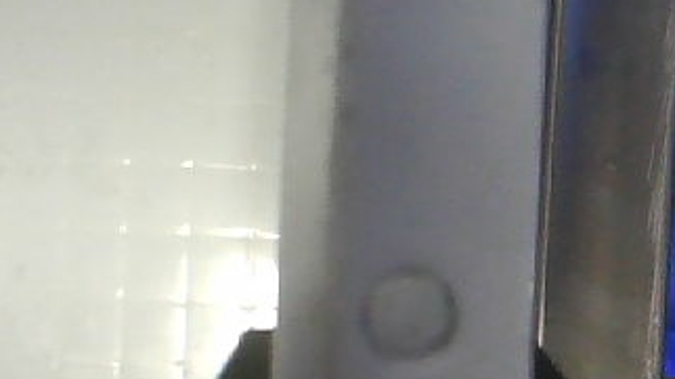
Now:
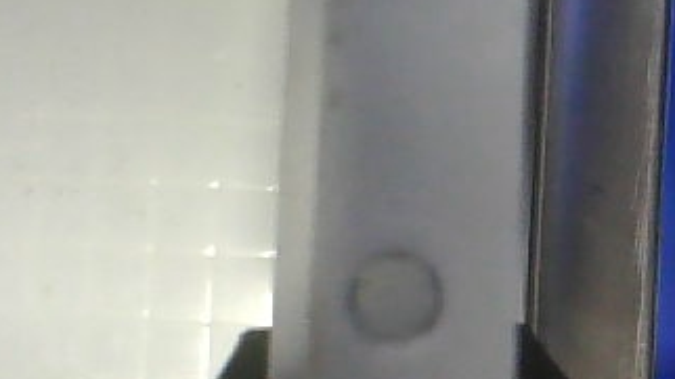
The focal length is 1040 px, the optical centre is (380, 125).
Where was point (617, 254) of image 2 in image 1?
[629, 225]
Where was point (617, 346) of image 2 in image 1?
[628, 321]
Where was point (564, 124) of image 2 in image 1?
[576, 88]
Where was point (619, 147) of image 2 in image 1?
[633, 112]
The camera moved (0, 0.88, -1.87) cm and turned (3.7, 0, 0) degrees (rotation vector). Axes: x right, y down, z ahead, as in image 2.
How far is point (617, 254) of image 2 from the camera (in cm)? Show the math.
Same point in image 1: (629, 225)
Lens distortion: small
Corrected for the turn = (629, 225) rotated by (-3.7, 0, 0) degrees = (631, 293)
Disparity in y = 293 - 254 = 39 px
Pixels from centre = 293 - 125 = 168 px
Depth = (focal length × move down - pixels from centre × move ahead) / disparity = (1040 × 0.88 - 168 × (-1.87)) / 39 = (915.2 - (-314.16)) / 39 = 1229.36 / 39 = 31.5 cm
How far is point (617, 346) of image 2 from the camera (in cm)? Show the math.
Same point in image 1: (628, 321)
Lens distortion: small
Corrected for the turn = (628, 321) rotated by (-3.7, 0, 0) degrees = (632, 392)
Disparity in y = 392 - 346 = 46 px
Pixels from centre = 392 - 125 = 267 px
Depth = (focal length × move down - pixels from centre × move ahead) / disparity = (1040 × 0.88 - 267 × (-1.87)) / 46 = (915.2 - (-499.29)) / 46 = 1414.49 / 46 = 30.7 cm
